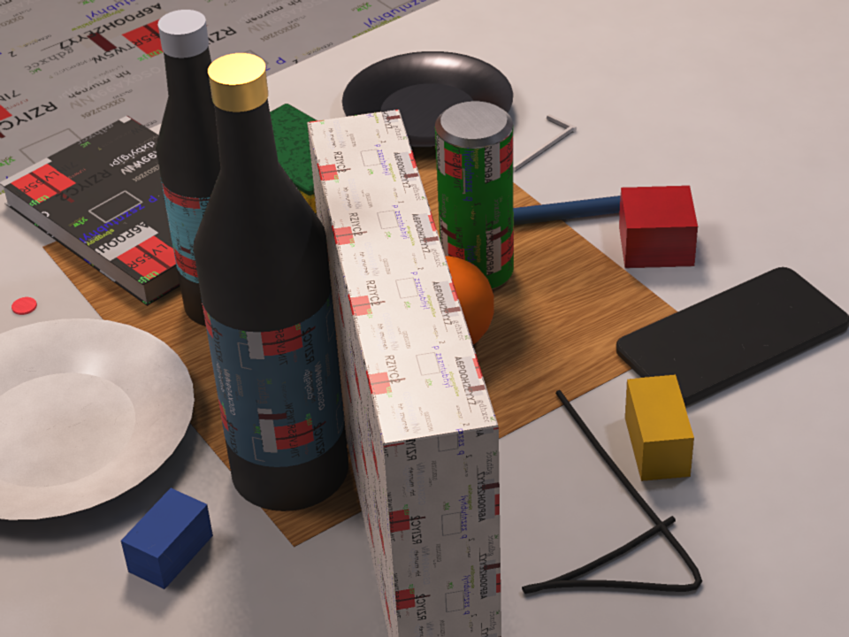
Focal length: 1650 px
depth offset the hex key near (549, 143) relative to the point at (106, 439) = 9 inches.
camera range to the plate near (424, 89) = 54 inches.
the point at (19, 467) camera depth = 42 inches.
